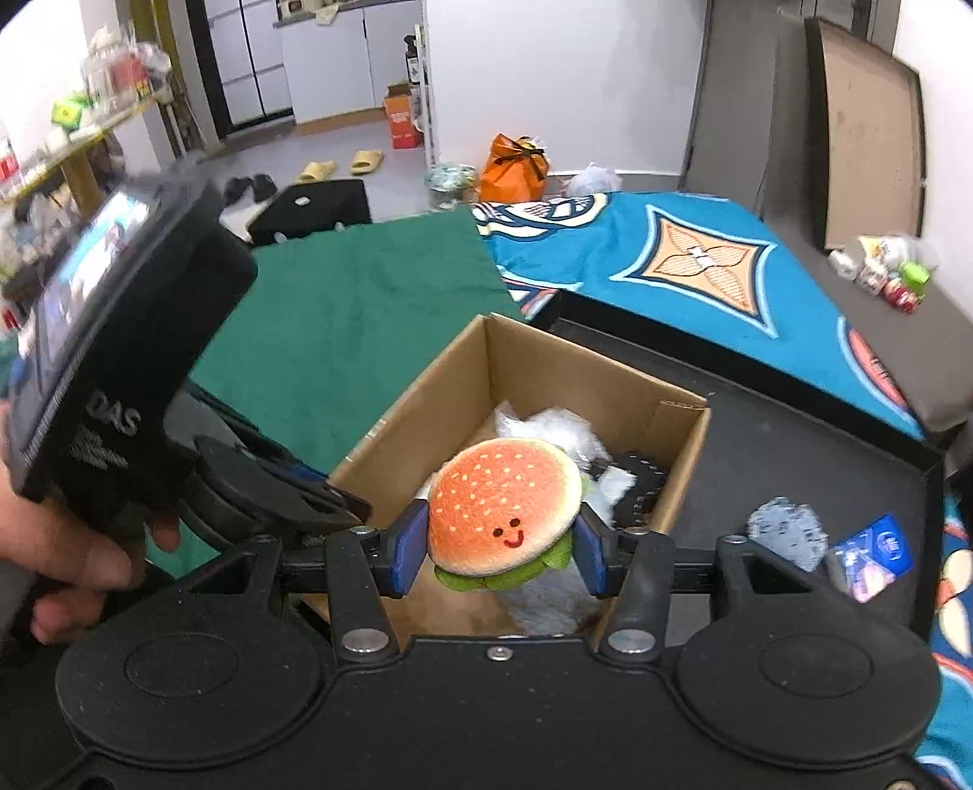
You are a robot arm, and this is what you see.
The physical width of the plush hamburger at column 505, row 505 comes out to 1.7 inches.
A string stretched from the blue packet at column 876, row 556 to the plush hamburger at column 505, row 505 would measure 11.7 inches.
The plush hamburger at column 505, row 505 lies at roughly 4.8 inches from the camera.
